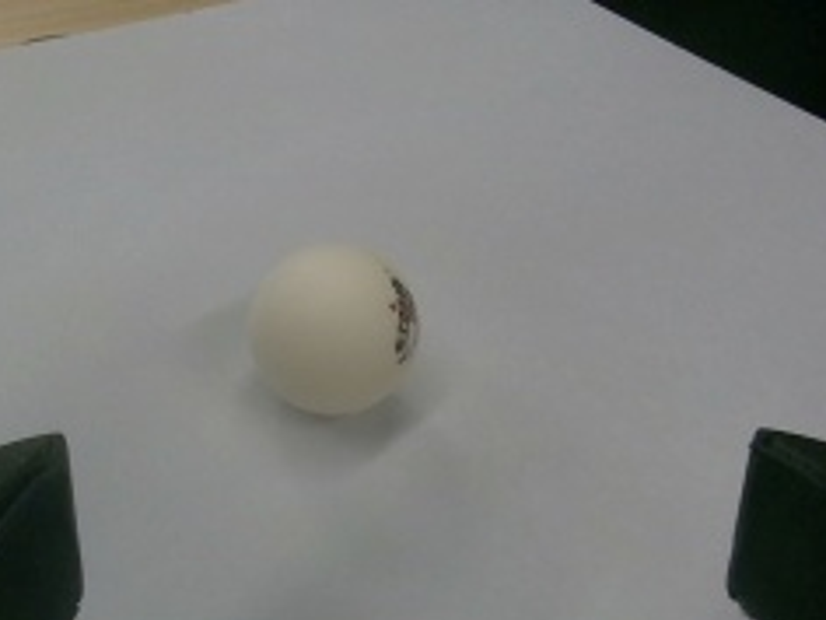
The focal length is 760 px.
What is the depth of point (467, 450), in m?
0.19
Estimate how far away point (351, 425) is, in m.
0.19
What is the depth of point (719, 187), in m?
0.29
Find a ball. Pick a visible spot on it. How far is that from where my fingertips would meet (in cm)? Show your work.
Where the fingertips would meet: pixel (394, 471), depth ~ 11.4 cm
Ball: pixel (337, 327), depth ~ 16.2 cm
Ahead = object depth - fingertip depth = 16.2 - 11.4 = 4.8 cm
Right of the fingertips ~ -0.8 cm
Down from the fingertips ~ -2.7 cm
Distance = sqrt(ahead**2 + right**2 + down**2) = sqrt(4.8**2 + (-0.8)**2 + (-2.7)**2) = 5.6 cm
